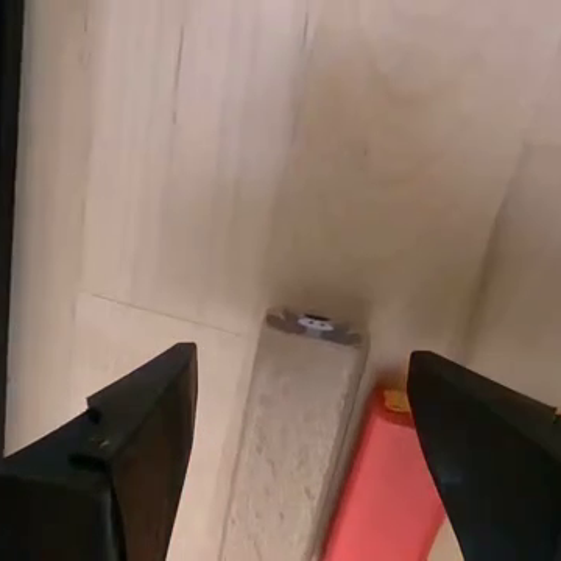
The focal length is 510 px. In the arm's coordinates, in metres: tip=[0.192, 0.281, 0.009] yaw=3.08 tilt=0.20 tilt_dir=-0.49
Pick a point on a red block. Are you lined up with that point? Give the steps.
Red block: pixel (382, 483)
Spot straight below the gripper: (320, 359)
Gap right in the image ≈ 0.016 m
Gap up in the image ≈ -0.031 m
Image right, in the arm's axes = (cos(yaw), sin(yaw)) = (cos(3.08), sin(3.08)) = (-0.998, 0.062)
Image up, in the arm's axes = (-sin(yaw), cos(yaw)) = (-0.062, -0.998)
Move = gap right × image right + gap up × image up = 0.016 × (-0.998, 0.062) + (-0.031) × (-0.062, -0.998) = (-0.014, 0.032) m
Goal = tip + move = (0.192, 0.281) + (-0.014, 0.032) = (0.178, 0.313) m
Length of the move = √((-0.014)² + 0.032²) = 0.035 m
Lined up (within 0.02 m)? 0.035 ≥ 0.02, so no
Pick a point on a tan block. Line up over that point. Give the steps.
Tan block: pixel (295, 429)
Spot straight below the gripper: (320, 359)
Gap right in the image ≈ -0.006 m
Gap up in the image ≈ -0.019 m
Image right, in the arm's axes = (cos(yaw), sin(yaw)) = (cos(3.08), sin(3.08)) = (-0.998, 0.062)
Image up, in the arm's axes = (-sin(yaw), cos(yaw)) = (-0.062, -0.998)
Move = gap right × image right + gap up × image up = -0.006 × (-0.998, 0.062) + (-0.019) × (-0.062, -0.998) = (0.007, 0.019) m
Goal = tip + move = (0.192, 0.281) + (0.007, 0.019) = (0.199, 0.300) m
Length of the move = √(0.007² + 0.019²) = 0.02025 m
Lined up before moving (within 0.02 m)? 0.02025 ≥ 0.02, so no
